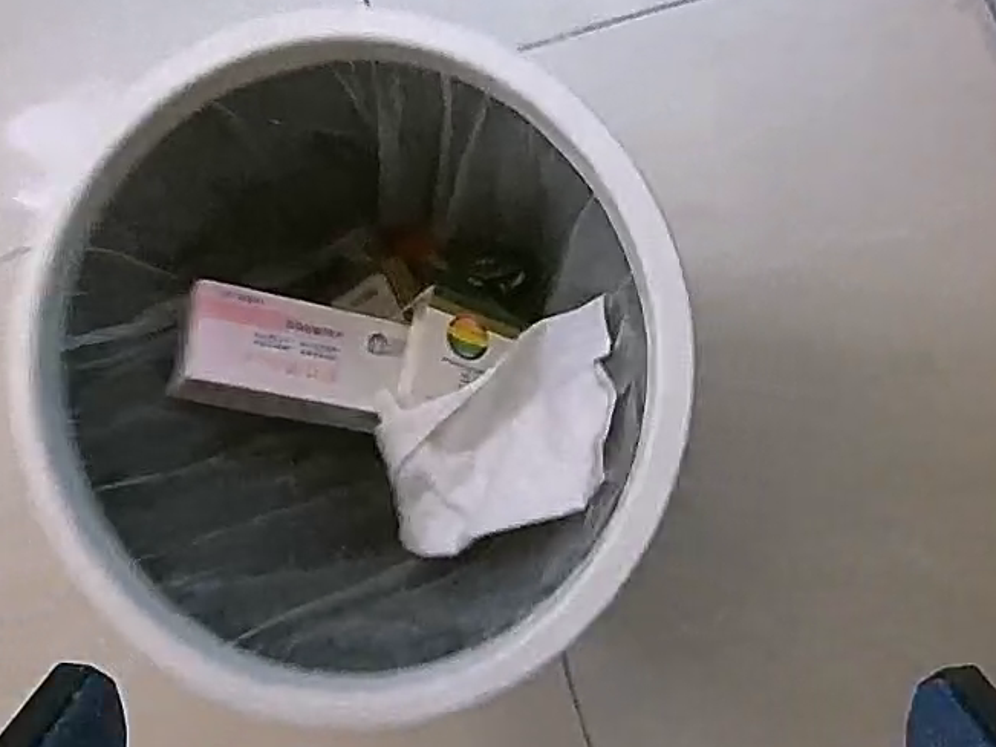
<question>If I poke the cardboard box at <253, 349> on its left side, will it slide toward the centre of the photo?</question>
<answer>yes</answer>
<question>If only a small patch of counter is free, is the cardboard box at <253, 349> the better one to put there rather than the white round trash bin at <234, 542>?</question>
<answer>yes</answer>
